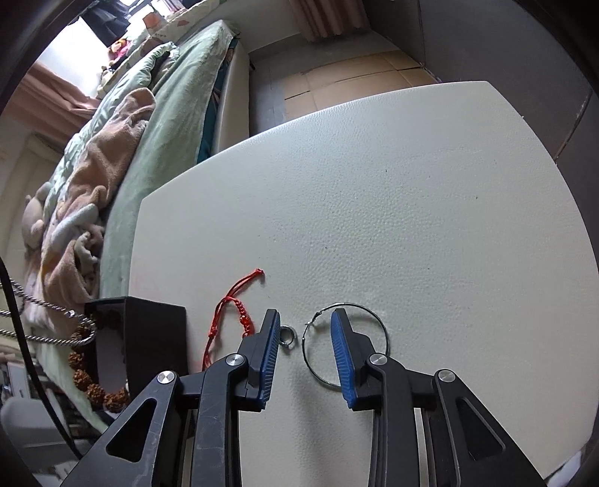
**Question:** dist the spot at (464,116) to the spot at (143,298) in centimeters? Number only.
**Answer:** 34.4

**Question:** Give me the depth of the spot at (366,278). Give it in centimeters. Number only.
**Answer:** 13.0

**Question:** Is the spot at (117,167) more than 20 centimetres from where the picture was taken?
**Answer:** yep

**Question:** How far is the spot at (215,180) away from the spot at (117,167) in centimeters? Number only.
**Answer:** 29.3

